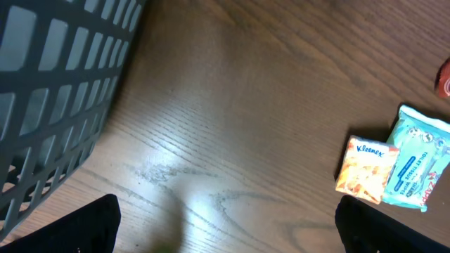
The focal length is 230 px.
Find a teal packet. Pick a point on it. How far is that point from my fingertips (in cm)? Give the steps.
Where the fingertips would meet: pixel (224, 207), depth: about 9.5 cm
Teal packet: pixel (419, 136), depth: about 28.2 cm
Ahead = object depth - fingertip depth = 28.2 - 9.5 = 18.7 cm
Right of the fingertips: about 24.2 cm
Down from the fingertips: about -2.2 cm
Total distance = sqrt(ahead^2 + right^2 + down^2) = sqrt(18.7^2 + 24.2^2 + (-2.2)^2) = 30.7 cm
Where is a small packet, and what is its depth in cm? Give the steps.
Location: (370, 155)
Edges: (343, 161), (388, 175)
Size in the image = sqrt((388 - 343)^2 + (175 - 161)^2) = 47 px
Physical size: about 5.8 cm
Depth = focal length * physical size / size in the image = 230 * 5.8 / 47 = 28.4 cm
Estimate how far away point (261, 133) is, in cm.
30.0
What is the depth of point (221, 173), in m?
0.312
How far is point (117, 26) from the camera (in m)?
0.181
